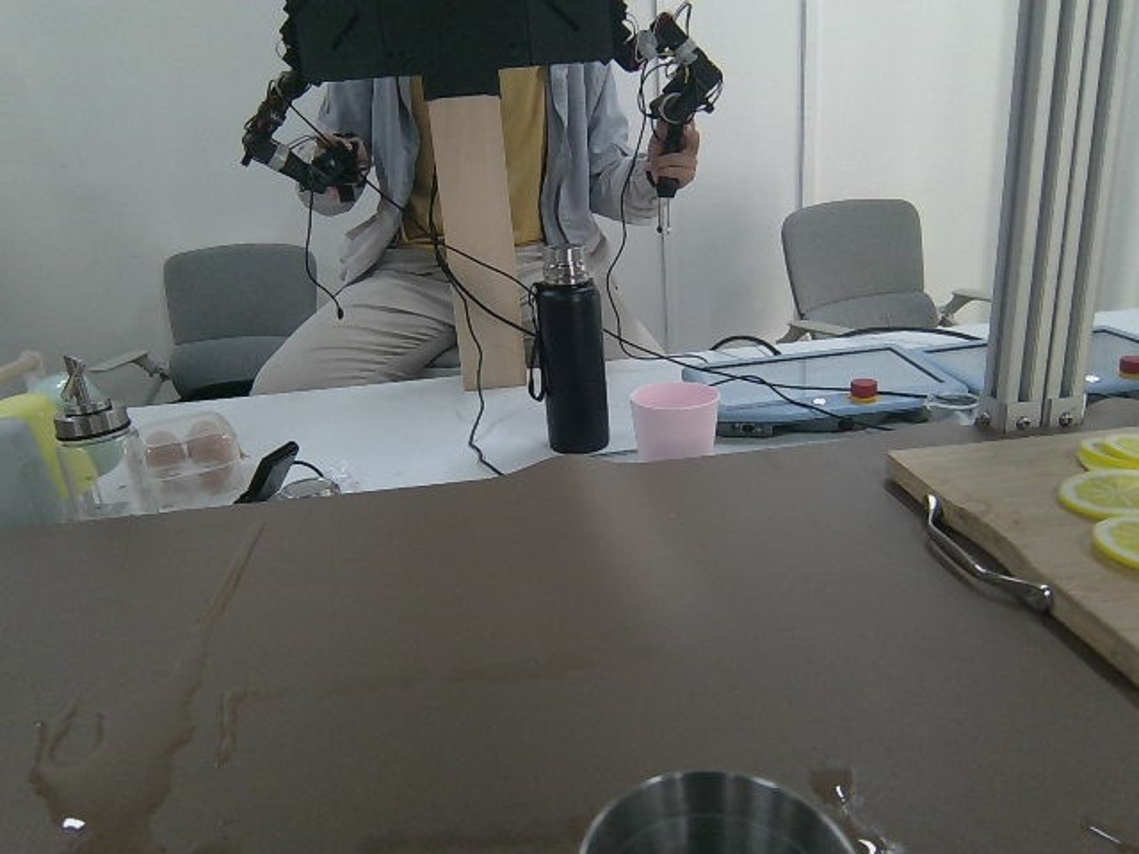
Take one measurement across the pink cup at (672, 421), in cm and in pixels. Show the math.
Real span ≈ 7.0 cm
Endpoints: (632, 421), (716, 421)
Span in pixels = 716 - 632 = 84 px
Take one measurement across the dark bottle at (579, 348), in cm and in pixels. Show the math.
Real span ≈ 6.8 cm
Endpoints: (540, 351), (602, 347)
Span in pixels = √((602 - 540)² + (351 - 347)²) = 62 px
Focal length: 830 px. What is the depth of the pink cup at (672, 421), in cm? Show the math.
Distance from the camera = focal length × real span / span in pixels = 830 × 7.0 / 84 = 69.2 cm
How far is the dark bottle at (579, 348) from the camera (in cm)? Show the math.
Distance from the camera = focal length × real span / span in pixels = 830 × 6.8 / 62 = 91.0 cm
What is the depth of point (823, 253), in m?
2.102
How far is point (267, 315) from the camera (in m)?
2.281
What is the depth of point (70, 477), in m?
0.635
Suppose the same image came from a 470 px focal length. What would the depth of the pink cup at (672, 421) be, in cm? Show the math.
Distance from the camera = focal length × real span / span in pixels = 470 × 7.0 / 84 = 39.2 cm
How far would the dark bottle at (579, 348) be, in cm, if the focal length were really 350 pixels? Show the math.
Distance from the camera = focal length × real span / span in pixels = 350 × 6.8 / 62 = 38.4 cm
